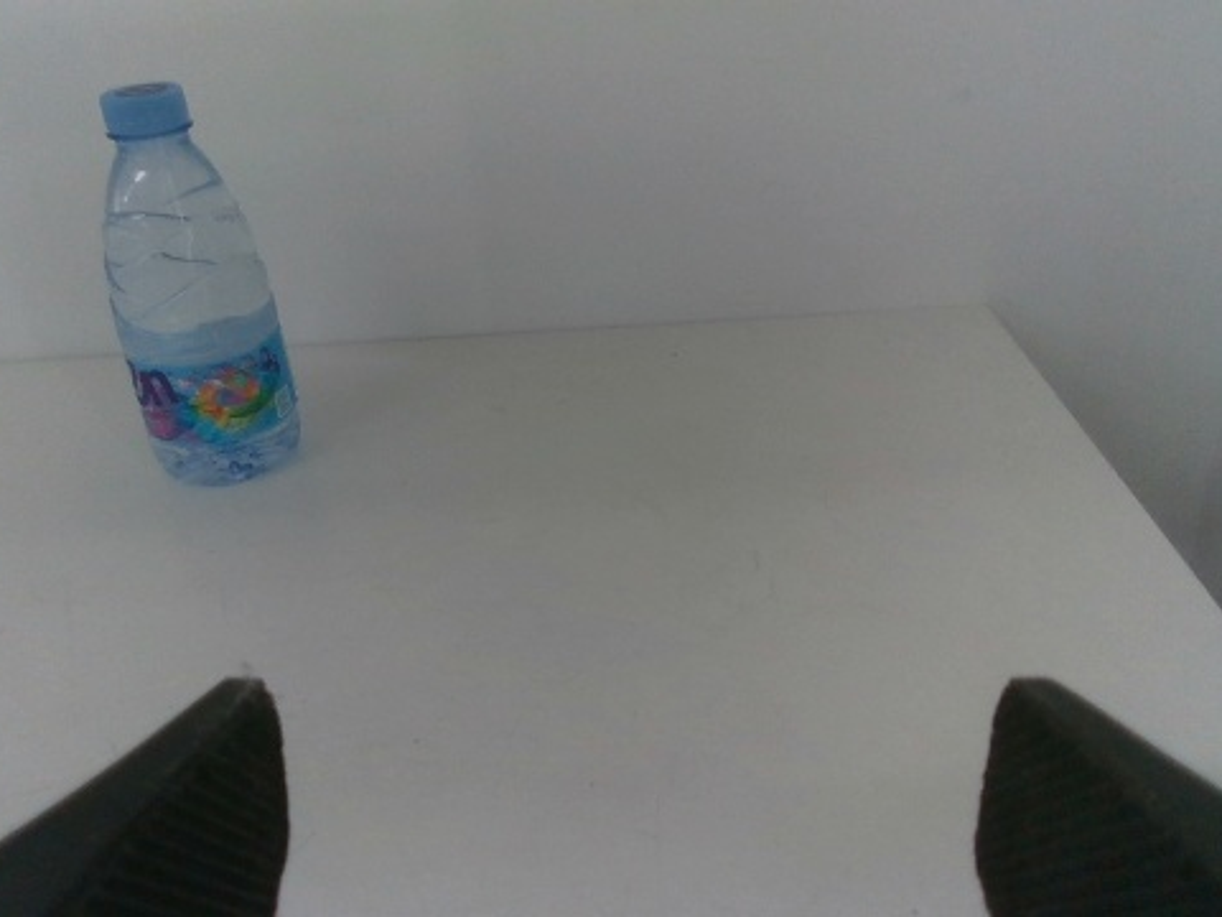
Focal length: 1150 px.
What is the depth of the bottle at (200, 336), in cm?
47.6
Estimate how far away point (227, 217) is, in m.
0.485
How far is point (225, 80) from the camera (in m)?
0.577
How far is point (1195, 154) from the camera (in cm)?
60.4
